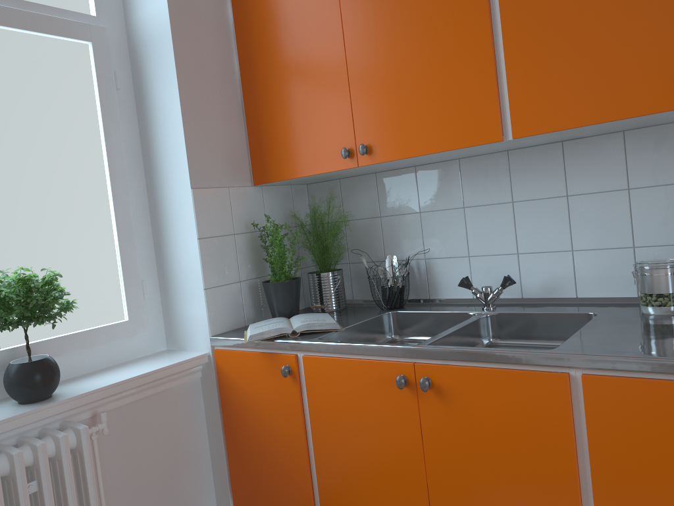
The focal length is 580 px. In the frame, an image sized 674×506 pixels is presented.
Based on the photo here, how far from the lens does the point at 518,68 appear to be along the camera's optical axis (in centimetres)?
167

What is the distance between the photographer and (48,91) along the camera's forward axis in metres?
2.00

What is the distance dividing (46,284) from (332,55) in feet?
3.99

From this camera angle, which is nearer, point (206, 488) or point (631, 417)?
point (631, 417)

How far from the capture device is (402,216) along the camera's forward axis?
7.77 feet

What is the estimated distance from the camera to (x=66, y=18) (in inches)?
81.9

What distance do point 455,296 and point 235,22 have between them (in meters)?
1.39

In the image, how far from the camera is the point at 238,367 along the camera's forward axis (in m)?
2.08

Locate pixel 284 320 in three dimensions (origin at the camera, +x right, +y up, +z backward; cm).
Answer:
(-13, -27, -211)

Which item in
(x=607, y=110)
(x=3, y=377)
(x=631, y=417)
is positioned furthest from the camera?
(x=3, y=377)

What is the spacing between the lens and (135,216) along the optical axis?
225cm

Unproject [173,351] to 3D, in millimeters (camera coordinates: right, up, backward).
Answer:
(-567, -407, -2266)

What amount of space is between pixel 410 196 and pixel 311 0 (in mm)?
823

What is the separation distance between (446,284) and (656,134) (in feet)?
2.88

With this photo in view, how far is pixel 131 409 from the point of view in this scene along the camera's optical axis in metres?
1.98

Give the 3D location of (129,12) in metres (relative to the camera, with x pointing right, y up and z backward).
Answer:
(-0.73, 0.90, -2.25)

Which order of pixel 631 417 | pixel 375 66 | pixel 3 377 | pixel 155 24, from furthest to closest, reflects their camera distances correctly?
pixel 155 24
pixel 375 66
pixel 3 377
pixel 631 417

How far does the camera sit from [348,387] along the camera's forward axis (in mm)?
1783

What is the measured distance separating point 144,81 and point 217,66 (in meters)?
0.28

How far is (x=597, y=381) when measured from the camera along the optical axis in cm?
134

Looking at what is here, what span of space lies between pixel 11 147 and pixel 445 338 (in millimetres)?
1508

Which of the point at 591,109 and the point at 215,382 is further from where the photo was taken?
the point at 215,382

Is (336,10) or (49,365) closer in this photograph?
(49,365)
